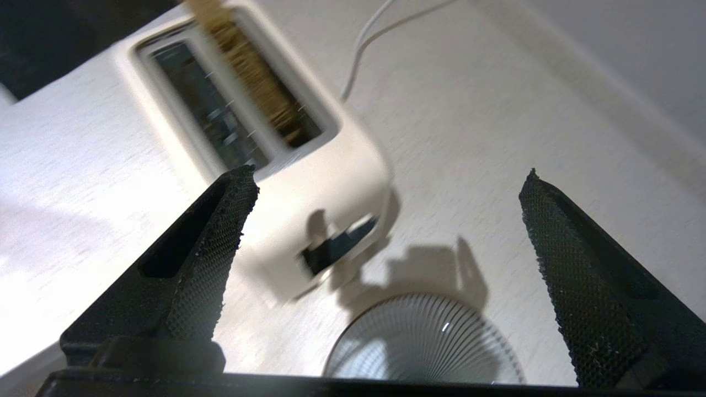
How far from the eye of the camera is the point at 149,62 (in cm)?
26.2

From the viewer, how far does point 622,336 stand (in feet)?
0.223

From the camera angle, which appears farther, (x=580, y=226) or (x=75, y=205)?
(x=75, y=205)

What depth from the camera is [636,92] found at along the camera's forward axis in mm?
448

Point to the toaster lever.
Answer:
[337,250]

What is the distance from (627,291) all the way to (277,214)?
18.4 cm

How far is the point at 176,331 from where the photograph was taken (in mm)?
69

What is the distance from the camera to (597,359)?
0.075 metres

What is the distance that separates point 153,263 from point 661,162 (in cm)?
58.5

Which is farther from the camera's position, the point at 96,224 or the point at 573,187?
the point at 573,187

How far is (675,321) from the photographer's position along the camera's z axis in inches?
2.58

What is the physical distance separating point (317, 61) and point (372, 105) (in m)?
0.104

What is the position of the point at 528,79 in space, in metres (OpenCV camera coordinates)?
(0.252, -0.179, 0.517)

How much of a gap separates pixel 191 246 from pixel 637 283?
0.321 ft

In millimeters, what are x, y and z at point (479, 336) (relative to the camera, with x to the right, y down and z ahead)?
(119, 129, 342)

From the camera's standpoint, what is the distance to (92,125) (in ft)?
1.402

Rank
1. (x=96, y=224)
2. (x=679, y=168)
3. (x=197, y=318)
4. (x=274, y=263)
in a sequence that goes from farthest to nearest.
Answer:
1. (x=679, y=168)
2. (x=96, y=224)
3. (x=274, y=263)
4. (x=197, y=318)

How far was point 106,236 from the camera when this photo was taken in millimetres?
373
